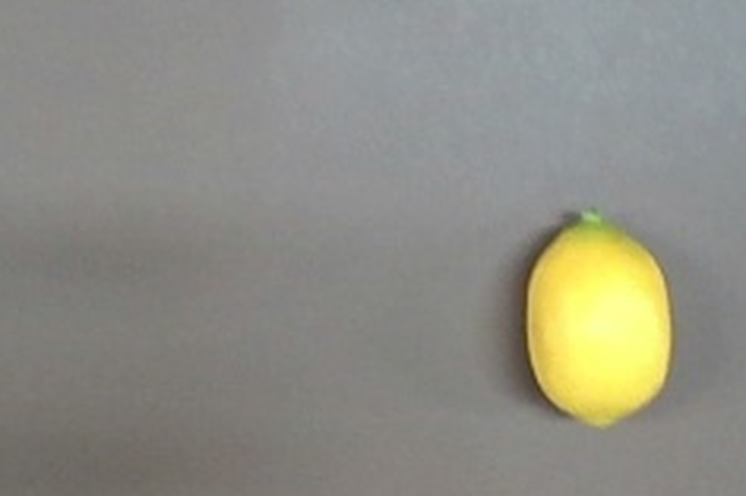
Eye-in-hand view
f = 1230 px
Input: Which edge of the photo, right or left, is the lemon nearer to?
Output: right
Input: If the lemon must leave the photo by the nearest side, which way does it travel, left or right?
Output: right
